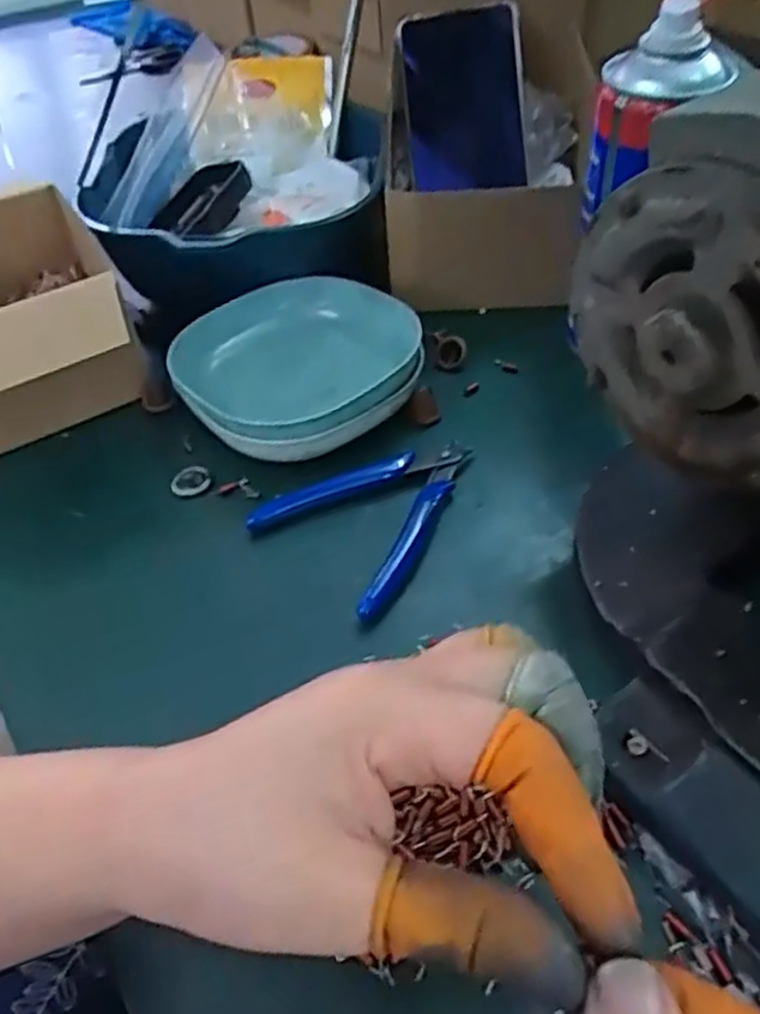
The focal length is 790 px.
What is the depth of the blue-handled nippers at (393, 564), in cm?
40.7
